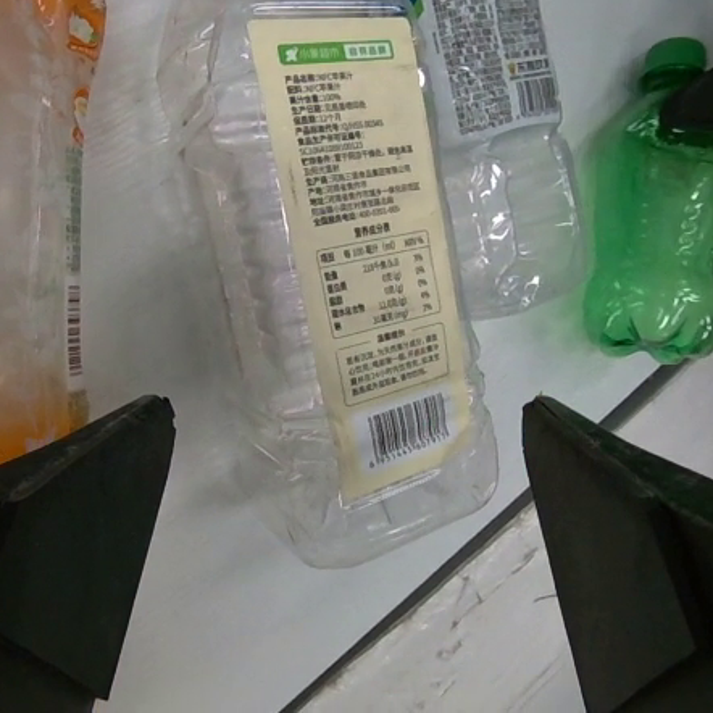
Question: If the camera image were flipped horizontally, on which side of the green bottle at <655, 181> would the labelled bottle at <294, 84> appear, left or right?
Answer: right

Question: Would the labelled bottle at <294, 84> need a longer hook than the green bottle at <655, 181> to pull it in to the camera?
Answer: no

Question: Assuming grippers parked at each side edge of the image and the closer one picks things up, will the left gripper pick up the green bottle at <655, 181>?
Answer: no

